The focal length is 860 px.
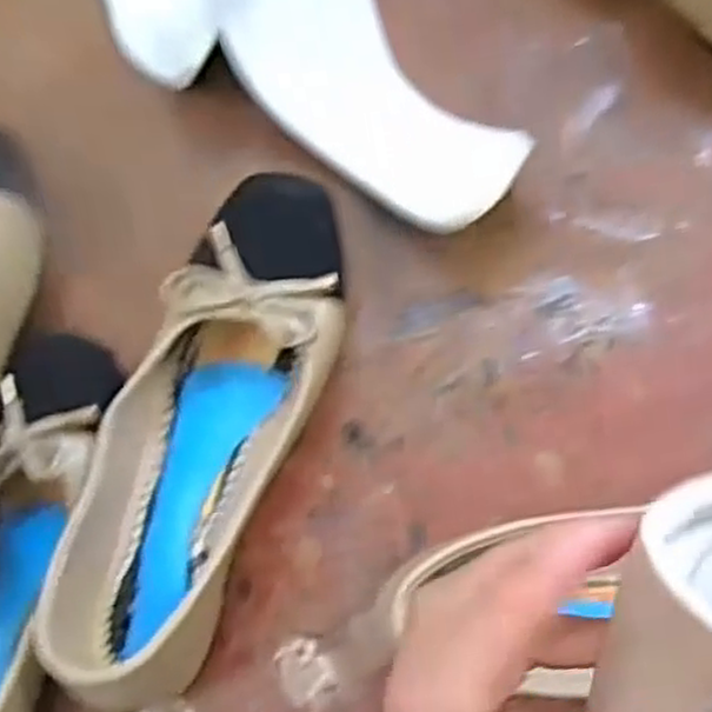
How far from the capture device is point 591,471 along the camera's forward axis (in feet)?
1.213

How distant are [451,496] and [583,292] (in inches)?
4.42

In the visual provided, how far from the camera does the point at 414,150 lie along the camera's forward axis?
420 millimetres

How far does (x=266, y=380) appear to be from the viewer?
43.0cm

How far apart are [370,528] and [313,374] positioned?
7.3cm

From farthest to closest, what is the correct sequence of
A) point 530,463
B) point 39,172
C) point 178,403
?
point 39,172 > point 178,403 > point 530,463

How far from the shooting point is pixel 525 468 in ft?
1.247

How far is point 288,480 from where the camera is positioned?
16.15 inches

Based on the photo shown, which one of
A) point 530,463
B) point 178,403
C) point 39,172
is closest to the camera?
point 530,463

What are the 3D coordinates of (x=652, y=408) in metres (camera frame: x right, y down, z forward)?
(0.132, 0.024, 0.371)

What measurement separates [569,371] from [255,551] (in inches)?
6.63

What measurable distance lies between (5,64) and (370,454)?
0.889ft

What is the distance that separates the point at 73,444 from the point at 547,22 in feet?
0.990

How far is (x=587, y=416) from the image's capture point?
0.380 metres

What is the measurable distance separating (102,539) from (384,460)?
13.3 cm

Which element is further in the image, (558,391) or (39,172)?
(39,172)

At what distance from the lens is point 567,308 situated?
0.401 m

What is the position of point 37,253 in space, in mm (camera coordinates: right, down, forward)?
(-145, -41, 453)

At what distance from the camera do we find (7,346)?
1.409 feet

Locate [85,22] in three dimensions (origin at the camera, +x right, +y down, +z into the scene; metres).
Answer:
(-0.131, -0.161, 0.514)

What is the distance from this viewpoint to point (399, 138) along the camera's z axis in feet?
1.406

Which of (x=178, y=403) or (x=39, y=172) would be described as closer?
(x=178, y=403)
